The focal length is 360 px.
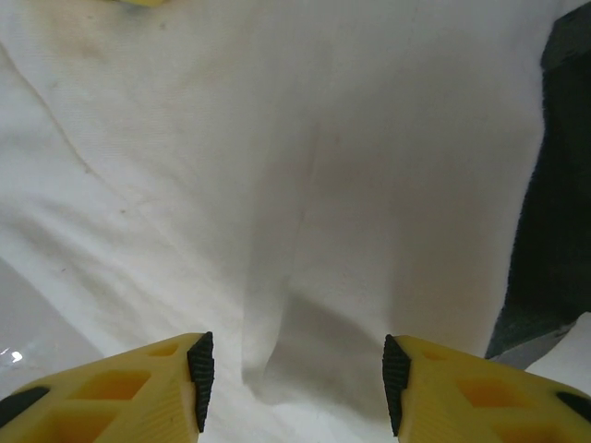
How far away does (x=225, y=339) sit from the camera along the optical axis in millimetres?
128

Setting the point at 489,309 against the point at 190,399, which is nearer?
the point at 190,399

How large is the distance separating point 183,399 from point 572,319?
0.326 ft

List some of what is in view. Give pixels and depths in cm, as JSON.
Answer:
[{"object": "white t-shirt", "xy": [277, 185], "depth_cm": 10.5}]

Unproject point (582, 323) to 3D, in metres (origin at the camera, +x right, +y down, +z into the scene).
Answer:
(0.078, 0.028, 0.097)

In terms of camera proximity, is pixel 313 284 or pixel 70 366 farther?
pixel 70 366

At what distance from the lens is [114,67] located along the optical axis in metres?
0.104

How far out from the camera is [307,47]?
0.091m

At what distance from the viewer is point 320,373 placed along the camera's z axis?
0.407ft

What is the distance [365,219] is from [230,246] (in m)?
0.043

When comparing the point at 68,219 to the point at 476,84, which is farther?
the point at 68,219

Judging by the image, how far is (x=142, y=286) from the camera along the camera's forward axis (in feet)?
0.423

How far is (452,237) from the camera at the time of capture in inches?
3.85

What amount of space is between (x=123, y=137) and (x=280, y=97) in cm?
5.1

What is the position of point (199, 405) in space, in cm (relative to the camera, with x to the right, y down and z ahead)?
(-2.2, 4.2, 8.3)

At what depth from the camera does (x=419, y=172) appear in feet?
0.310

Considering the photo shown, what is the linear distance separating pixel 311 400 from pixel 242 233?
0.066m

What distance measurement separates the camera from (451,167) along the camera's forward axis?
0.303ft
